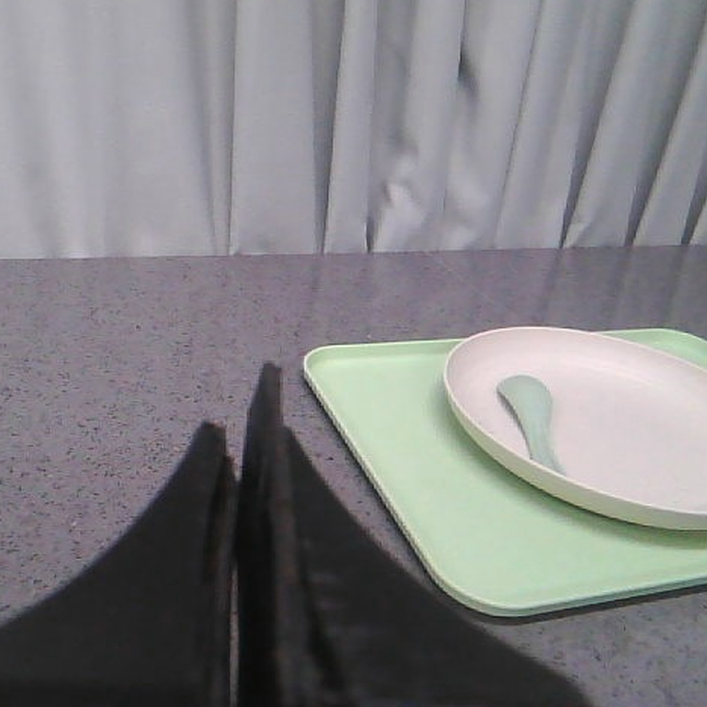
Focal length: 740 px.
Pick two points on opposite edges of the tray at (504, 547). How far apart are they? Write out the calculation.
Physical size ≈ 26.5 cm
Edge pixels: (305, 363), (638, 594)
Apparent size = √((638 - 305)² + (594 - 363)²) = 405 px
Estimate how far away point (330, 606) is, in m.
0.07
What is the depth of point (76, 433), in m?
0.48
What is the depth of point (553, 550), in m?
0.41
